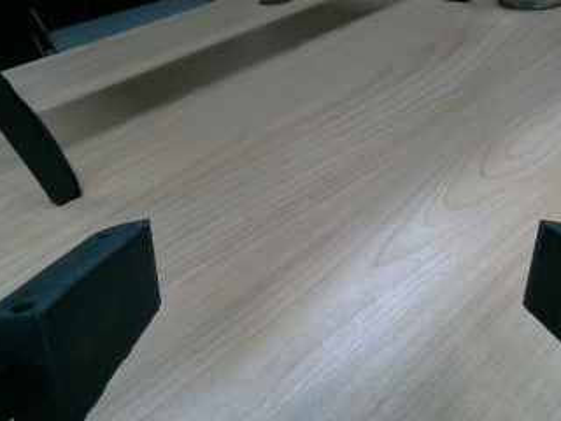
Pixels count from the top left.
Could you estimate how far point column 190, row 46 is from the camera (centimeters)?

41.2 cm

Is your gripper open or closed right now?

My gripper is open, with its two dark fingers far apart.

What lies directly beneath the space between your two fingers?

A wooden surface

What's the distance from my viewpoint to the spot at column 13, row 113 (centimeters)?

19.9 cm

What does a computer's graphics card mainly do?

It mainly processes and produces the images shown on a display.

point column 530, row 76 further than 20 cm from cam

yes

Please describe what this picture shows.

Two dark gripper fingers are spread apart over a mostly bare, light wood-grain surface, with a dark, slanted object at the left and a long shadow stretching across the back.

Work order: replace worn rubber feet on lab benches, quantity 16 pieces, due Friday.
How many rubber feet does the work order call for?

The work order calls for 16 pieces.

